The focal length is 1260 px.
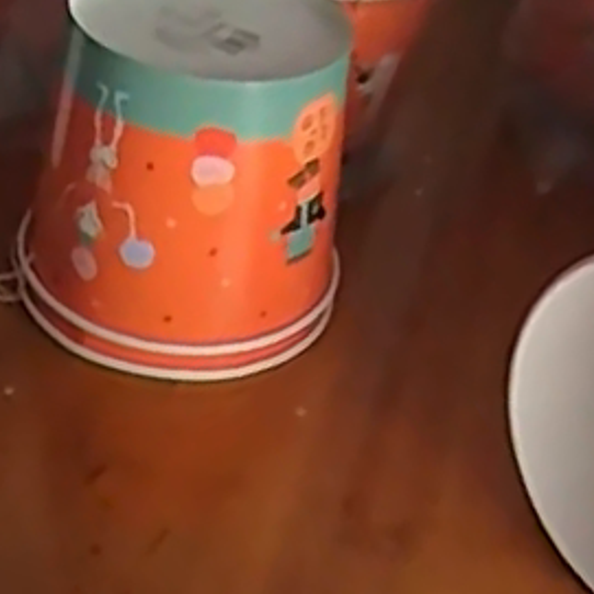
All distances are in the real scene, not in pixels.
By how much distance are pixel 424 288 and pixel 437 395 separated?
8.4cm

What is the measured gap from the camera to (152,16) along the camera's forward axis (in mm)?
571

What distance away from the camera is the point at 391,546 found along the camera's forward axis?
0.551 m

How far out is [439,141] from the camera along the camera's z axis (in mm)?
817

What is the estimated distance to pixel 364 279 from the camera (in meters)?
0.683

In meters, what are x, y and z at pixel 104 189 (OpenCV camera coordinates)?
(-0.087, -0.048, 0.561)

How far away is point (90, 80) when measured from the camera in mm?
550

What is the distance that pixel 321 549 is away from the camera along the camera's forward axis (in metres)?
0.542

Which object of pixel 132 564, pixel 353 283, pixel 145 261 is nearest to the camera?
pixel 132 564

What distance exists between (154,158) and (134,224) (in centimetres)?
3.3

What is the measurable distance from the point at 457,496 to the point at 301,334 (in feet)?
0.363

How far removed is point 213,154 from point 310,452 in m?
0.145

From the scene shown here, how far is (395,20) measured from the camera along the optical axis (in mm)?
697

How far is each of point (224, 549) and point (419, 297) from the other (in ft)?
0.700

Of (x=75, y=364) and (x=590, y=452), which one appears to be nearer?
(x=590, y=452)

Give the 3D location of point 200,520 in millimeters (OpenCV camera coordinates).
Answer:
(-41, 96, 537)

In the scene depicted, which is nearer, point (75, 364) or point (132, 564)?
point (132, 564)

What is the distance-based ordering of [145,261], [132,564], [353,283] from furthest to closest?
[353,283]
[145,261]
[132,564]

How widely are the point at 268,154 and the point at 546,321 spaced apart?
13.9cm

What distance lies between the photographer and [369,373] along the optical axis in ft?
2.064

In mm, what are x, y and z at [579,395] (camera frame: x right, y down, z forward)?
(111, 39, 511)

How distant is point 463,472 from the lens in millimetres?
591

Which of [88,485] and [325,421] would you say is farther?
[325,421]
